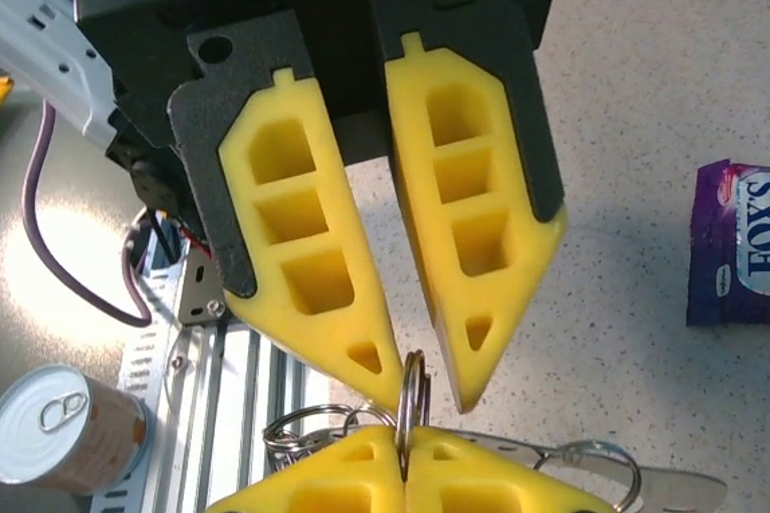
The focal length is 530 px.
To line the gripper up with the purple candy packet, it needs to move 9.6 inches to the right.
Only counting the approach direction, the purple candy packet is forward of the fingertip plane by 10.4 inches.
